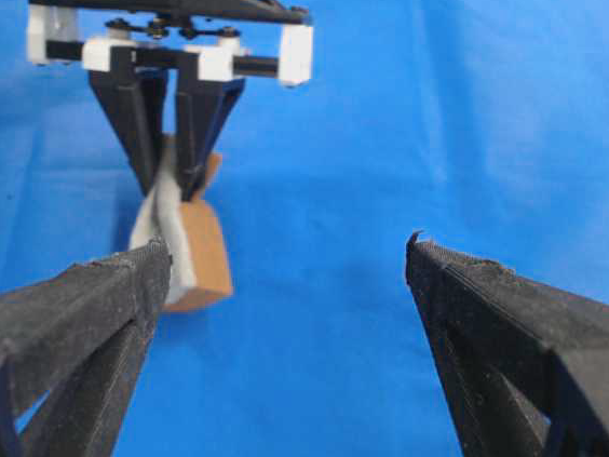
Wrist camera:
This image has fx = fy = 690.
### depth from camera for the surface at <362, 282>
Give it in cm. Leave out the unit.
39.1

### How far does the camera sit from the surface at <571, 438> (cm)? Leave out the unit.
8.9

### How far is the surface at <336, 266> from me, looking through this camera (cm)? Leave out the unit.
39.8

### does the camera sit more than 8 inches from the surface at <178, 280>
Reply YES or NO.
YES

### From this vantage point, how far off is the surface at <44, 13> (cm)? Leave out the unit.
31.4

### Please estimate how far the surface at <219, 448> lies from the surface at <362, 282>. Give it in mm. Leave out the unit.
120

